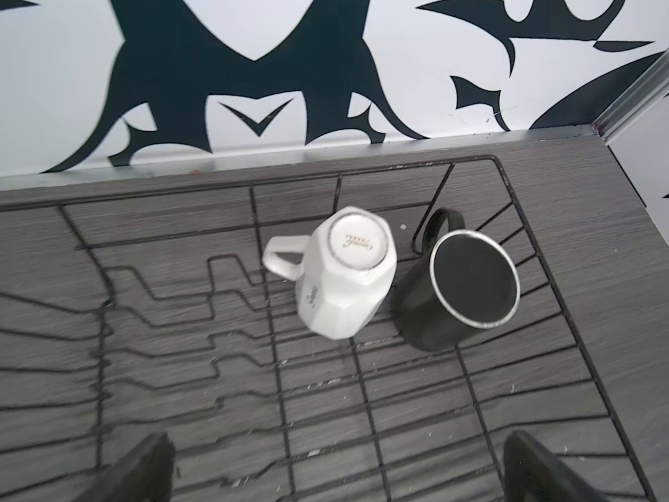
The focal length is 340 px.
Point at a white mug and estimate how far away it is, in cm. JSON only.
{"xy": [344, 270], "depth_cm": 24.8}
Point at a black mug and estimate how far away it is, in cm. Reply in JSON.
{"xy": [456, 296], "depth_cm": 27.2}
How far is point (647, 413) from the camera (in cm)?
38.9
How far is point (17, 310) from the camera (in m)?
0.327
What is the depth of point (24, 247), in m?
0.351
